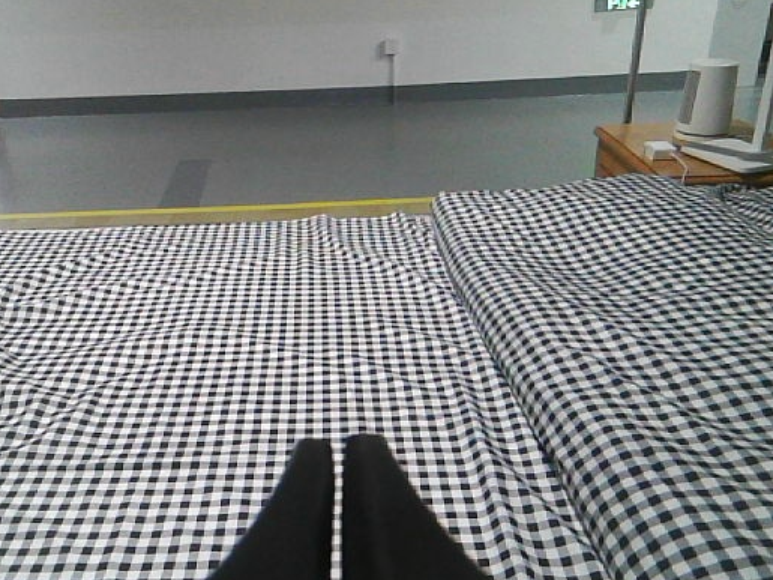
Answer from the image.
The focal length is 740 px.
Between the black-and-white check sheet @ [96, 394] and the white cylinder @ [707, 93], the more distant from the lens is the white cylinder.
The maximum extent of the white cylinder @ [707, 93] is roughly 7 in.
